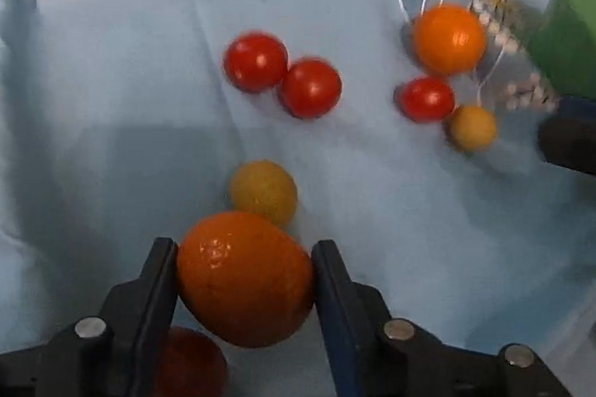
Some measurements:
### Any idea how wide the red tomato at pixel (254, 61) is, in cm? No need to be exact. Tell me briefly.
I'd estimate 3 cm.

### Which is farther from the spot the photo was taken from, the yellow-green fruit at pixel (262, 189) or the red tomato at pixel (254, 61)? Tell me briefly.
The red tomato is the farther one.

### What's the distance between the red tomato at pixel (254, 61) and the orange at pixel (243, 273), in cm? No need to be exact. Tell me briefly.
11 cm

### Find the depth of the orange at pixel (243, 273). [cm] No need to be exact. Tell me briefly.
That's 10 cm.

